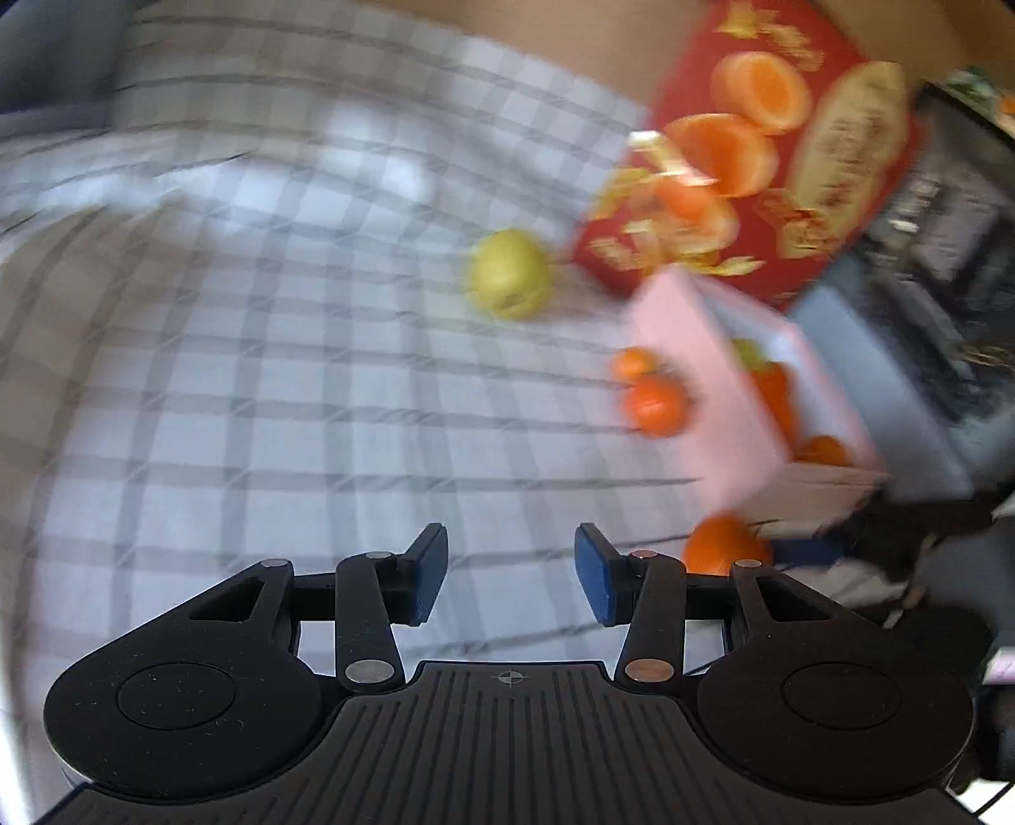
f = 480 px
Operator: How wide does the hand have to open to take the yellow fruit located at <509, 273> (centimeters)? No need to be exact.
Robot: 5 cm
